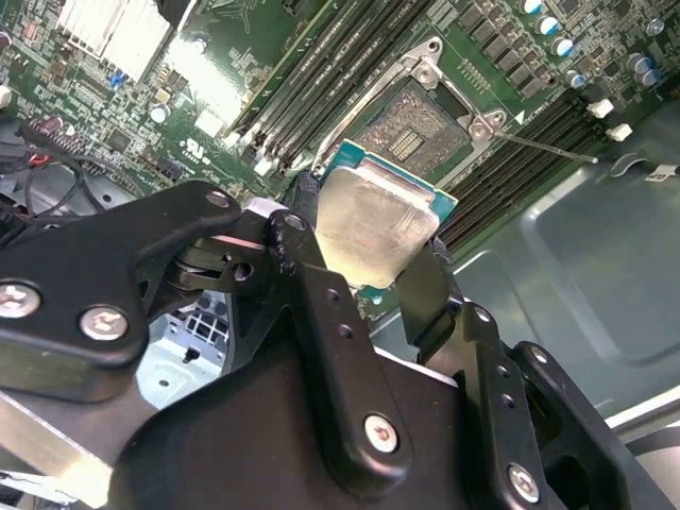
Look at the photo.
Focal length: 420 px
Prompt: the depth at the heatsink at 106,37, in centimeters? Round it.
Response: 21 centimeters

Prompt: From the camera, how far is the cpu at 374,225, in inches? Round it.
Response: 6 inches

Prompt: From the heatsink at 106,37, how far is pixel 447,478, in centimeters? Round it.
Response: 25 centimeters

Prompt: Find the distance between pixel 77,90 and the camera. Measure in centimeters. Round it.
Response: 24 centimeters

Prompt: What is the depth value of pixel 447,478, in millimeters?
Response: 69 millimeters

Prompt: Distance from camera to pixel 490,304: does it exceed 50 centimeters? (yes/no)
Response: no

